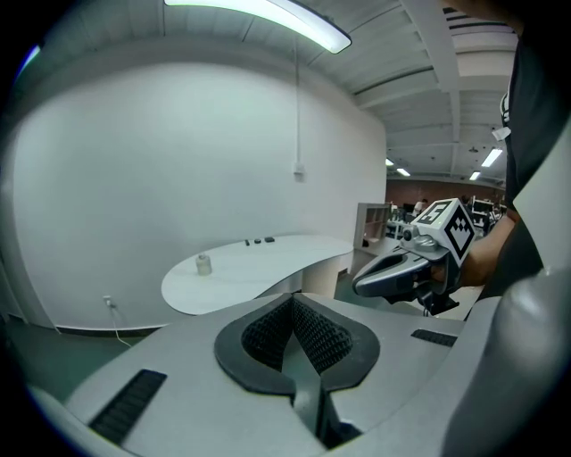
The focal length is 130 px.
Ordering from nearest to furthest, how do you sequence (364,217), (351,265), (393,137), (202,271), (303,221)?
(202,271) → (303,221) → (364,217) → (351,265) → (393,137)

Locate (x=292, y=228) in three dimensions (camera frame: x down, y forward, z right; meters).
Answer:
(0.005, 1.254, 0.049)

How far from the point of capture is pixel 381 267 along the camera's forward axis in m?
0.190

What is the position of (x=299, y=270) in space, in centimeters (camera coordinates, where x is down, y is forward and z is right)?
(20.6, 64.6, 6.1)

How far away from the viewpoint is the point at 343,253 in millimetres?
833

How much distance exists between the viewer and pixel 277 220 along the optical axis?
1155 millimetres

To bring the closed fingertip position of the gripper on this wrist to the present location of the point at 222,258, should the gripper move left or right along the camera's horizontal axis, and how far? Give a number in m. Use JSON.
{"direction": "left", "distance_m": 0.384}

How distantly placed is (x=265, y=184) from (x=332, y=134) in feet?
3.244

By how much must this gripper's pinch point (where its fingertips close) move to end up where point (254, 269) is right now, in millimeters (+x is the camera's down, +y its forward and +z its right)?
(149, 533, -168)

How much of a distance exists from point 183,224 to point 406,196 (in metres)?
7.070

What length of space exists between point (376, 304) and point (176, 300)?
72.24 inches

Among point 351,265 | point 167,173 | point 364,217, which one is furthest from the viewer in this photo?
point 351,265

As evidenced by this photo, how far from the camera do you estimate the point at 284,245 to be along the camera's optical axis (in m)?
0.975

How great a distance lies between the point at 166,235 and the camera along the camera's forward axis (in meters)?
0.736

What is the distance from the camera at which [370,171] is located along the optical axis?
5.887 ft

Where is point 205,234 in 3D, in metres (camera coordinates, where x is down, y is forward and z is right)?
(0.042, 0.880, -0.582)

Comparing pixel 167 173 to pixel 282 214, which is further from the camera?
pixel 282 214

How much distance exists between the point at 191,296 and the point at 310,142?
4.688 feet

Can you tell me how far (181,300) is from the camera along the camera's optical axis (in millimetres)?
380

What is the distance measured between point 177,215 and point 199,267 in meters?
0.477

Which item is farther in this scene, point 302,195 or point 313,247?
point 302,195

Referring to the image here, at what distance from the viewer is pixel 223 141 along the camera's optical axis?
80.3cm

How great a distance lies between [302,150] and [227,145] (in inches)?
26.11

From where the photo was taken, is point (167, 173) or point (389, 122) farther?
point (389, 122)

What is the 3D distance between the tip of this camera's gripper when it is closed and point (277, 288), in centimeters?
131.4

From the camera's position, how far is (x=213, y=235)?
0.911 m

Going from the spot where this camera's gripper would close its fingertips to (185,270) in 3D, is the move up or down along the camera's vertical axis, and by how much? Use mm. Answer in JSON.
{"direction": "down", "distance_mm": 162}
